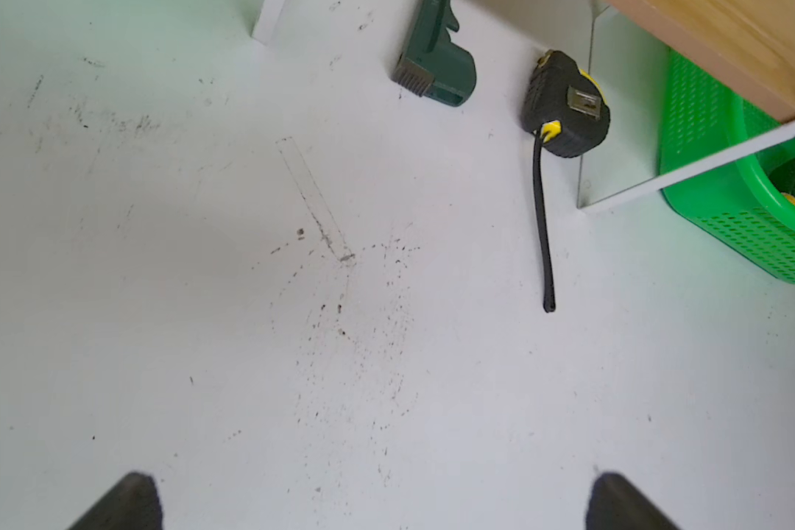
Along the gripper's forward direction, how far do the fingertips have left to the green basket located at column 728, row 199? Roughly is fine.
30 cm.
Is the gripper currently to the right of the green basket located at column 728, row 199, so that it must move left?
No.
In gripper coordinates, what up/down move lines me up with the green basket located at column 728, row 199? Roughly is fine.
8 cm down.
